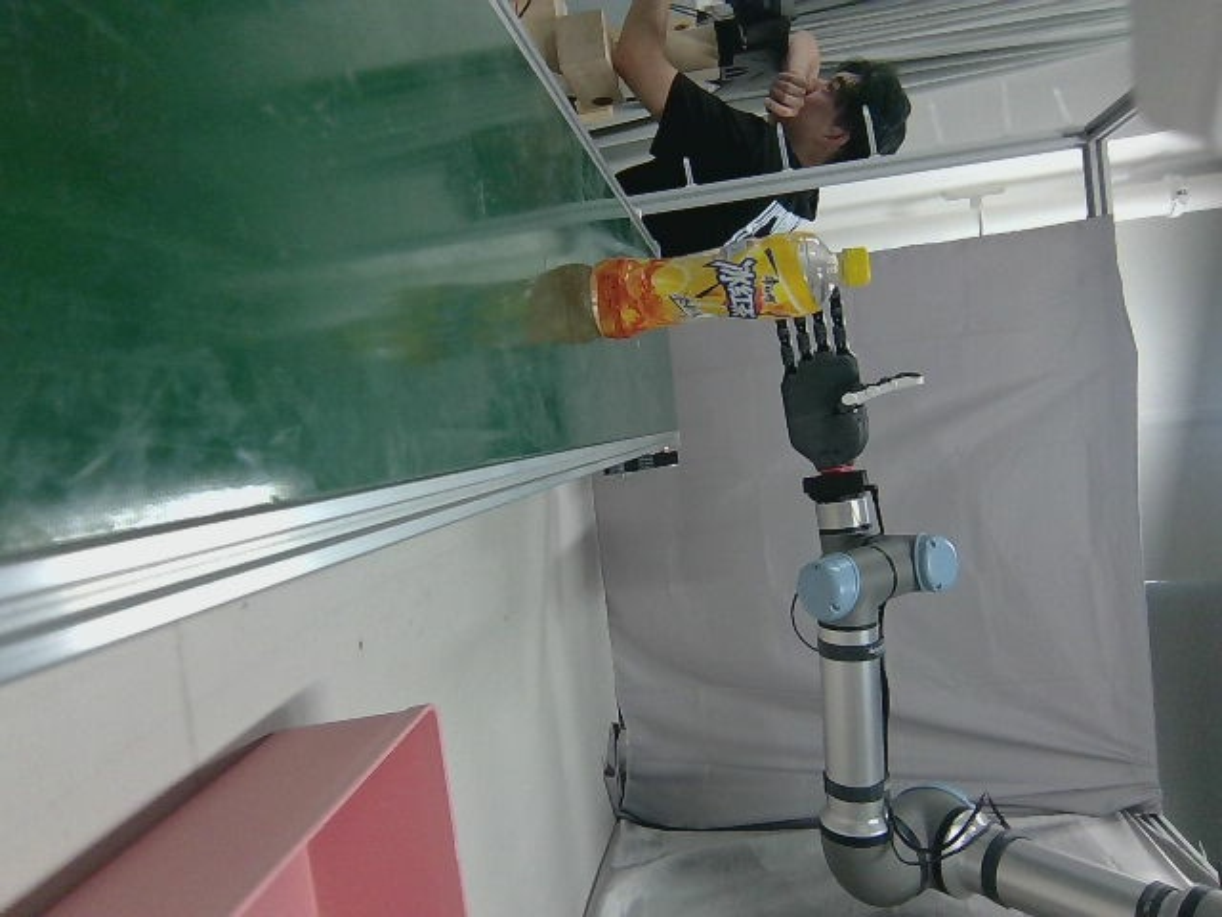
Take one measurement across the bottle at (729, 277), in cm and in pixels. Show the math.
Physical span ≈ 5.8 cm
Edge pixels: (725, 248), (735, 316)
Apparent span = √((735 - 725)² + (316 - 248)²) = 69 px
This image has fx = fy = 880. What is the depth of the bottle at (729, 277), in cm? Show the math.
Depth = focal length × physical span / apparent span = 880 × 5.8 / 69 = 74.0 cm
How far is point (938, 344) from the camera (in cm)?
150.0
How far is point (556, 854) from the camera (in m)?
1.144
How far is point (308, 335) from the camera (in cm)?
23.9
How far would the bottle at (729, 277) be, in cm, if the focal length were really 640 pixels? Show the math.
Depth = focal length × physical span / apparent span = 640 × 5.8 / 69 = 53.8 cm
